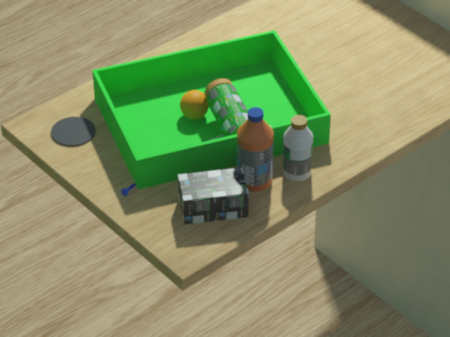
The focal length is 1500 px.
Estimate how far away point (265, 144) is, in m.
2.82
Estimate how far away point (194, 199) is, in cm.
278.0
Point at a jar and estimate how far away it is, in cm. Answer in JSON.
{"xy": [226, 106], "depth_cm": 295.1}
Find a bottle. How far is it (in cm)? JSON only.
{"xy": [255, 150], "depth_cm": 281.8}
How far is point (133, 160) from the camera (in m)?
2.87
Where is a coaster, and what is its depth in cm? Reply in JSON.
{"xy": [73, 131], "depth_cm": 301.7}
